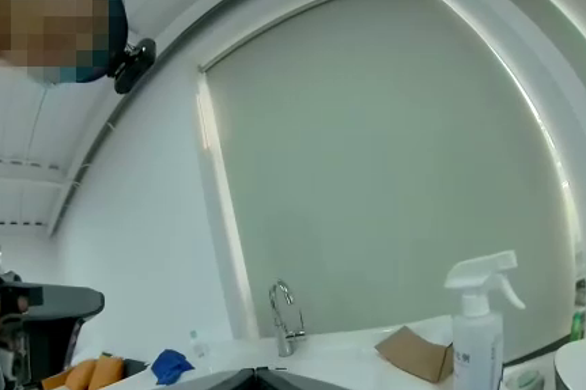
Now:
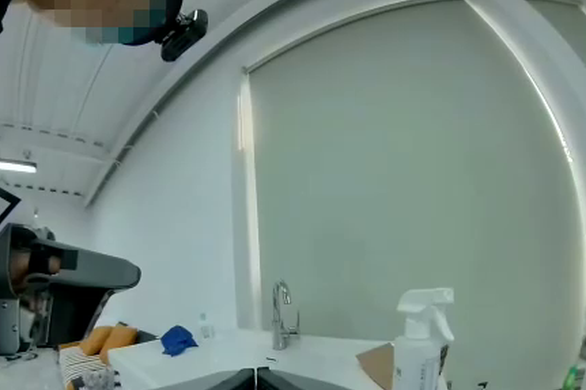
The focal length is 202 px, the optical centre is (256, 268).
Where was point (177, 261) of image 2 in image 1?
[154, 279]
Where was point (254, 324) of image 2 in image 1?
[251, 332]
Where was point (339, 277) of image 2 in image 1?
[333, 268]
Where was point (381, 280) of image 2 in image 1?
[377, 263]
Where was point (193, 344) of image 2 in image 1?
[188, 367]
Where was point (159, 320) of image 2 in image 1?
[148, 346]
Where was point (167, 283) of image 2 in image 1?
[147, 304]
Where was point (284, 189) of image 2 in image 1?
[260, 184]
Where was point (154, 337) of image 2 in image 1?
[143, 365]
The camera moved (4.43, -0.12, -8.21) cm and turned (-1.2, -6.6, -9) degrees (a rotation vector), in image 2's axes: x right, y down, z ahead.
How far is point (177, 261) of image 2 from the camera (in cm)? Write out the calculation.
Same point in image 1: (154, 279)
Lens distortion: too large to triangulate
Depth by eye ~ 127.5 cm
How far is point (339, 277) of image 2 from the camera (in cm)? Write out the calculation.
Same point in image 1: (333, 268)
Lens distortion: small
Without the rotation = (333, 268) rotated by (1.2, 6.6, 9) degrees = (360, 278)
Parallax in x = 360 - 339 = 21 px
Pixels from centre = 360 - 256 = 104 px
Depth = (focal length * move right - pixels from centre * move ahead) / parallax = (202 * 4.43 - 104 * (-8.21)) / 21 = (894.86 - (-853.84)) / 21 = 1748.7 / 21 = 83.3 cm
